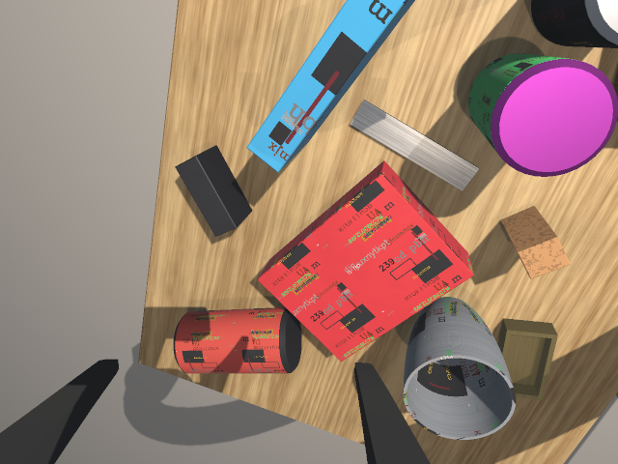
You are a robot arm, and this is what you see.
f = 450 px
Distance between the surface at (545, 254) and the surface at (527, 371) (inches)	6.9
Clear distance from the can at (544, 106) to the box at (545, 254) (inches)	2.5
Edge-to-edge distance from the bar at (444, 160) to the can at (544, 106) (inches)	1.0
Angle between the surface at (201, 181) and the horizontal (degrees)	0
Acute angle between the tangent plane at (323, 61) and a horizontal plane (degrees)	0
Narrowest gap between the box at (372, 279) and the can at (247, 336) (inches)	0.5
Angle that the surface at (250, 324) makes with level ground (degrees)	65
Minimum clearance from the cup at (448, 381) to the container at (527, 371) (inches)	0.7
